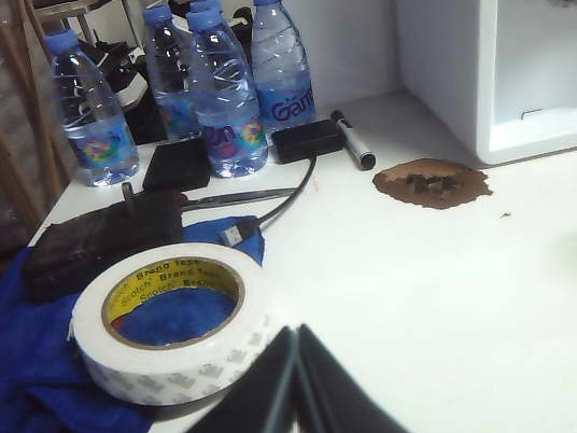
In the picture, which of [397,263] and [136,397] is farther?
[397,263]

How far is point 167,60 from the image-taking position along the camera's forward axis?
58.3 cm

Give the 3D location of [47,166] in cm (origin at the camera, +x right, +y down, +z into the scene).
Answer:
(-107.7, -22.4, 221.2)

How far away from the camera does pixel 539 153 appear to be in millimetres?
433

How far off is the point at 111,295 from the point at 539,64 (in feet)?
1.297

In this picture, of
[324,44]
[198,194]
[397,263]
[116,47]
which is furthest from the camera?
[116,47]

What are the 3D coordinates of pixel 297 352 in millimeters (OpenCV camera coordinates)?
(2, 27, 96)

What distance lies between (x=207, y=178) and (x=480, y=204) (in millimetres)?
283

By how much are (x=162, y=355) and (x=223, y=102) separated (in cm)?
29.3

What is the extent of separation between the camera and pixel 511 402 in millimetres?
265

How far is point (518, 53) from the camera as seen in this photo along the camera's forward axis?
0.417m

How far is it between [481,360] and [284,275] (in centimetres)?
15.9

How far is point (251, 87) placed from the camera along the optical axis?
51.0 centimetres

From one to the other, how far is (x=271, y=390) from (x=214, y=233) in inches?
13.14

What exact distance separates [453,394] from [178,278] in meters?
0.193

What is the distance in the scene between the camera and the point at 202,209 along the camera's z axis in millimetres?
496

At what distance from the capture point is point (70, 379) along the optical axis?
0.291m

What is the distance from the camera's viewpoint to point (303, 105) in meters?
0.591

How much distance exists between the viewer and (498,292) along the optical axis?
0.327 meters

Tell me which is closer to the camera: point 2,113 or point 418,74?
point 418,74

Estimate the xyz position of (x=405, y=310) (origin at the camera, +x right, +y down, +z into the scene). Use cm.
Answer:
(8.0, 6.4, 33.3)

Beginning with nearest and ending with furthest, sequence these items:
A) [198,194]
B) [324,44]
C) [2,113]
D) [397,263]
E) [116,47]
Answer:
[397,263] → [198,194] → [324,44] → [2,113] → [116,47]

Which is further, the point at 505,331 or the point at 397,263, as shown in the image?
the point at 397,263
